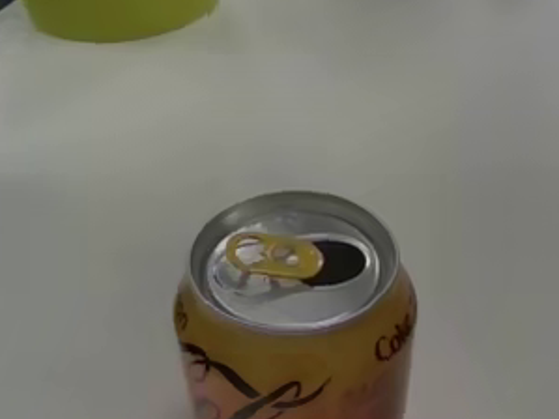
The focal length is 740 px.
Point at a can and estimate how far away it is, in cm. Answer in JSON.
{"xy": [300, 406], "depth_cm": 18.5}
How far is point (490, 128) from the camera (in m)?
0.456
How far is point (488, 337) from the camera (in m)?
0.332
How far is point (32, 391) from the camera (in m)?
0.319
